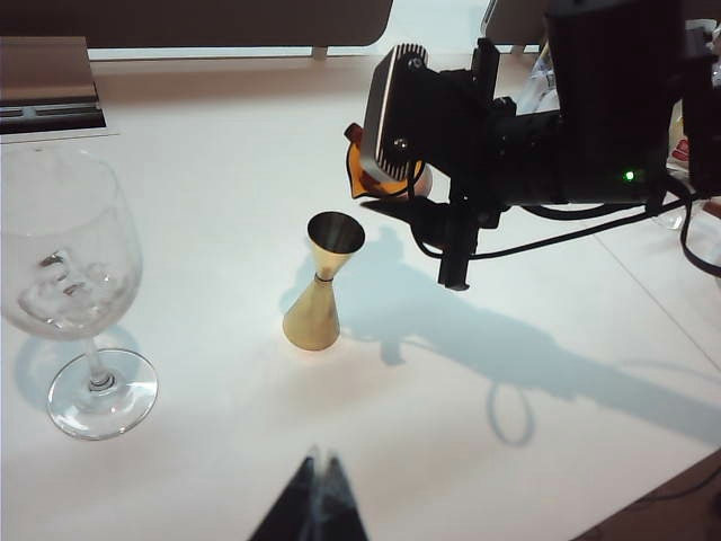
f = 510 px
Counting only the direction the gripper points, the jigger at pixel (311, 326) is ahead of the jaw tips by 29.5 centimetres.
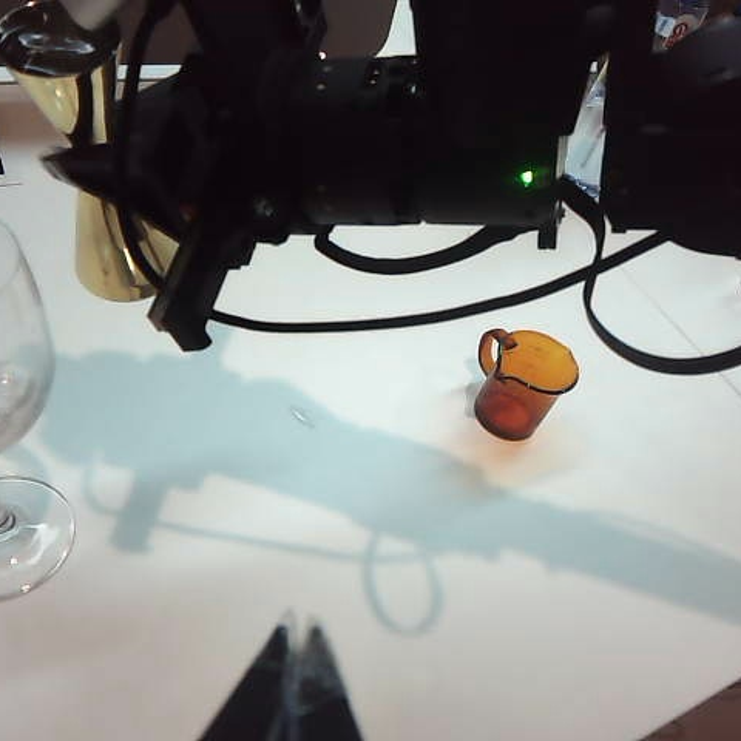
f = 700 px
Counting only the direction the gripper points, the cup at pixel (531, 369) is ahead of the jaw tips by 36.7 centimetres.
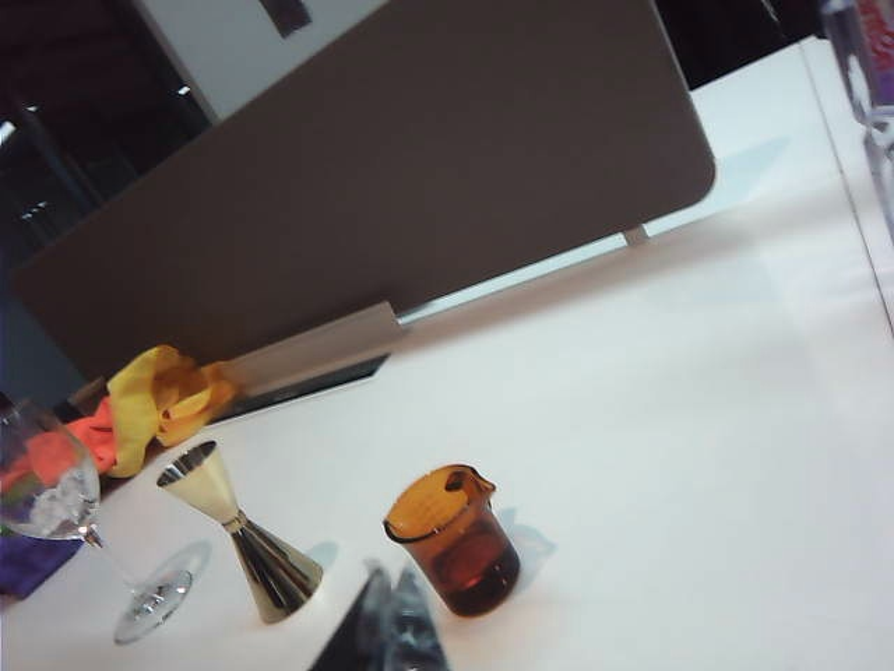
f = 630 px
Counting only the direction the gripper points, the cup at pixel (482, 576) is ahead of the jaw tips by 16.1 centimetres.
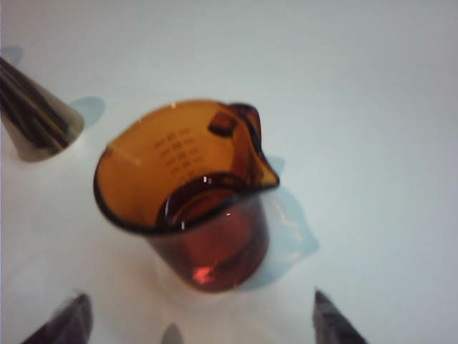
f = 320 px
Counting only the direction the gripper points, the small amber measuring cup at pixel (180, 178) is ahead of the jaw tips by 6.5 centimetres.
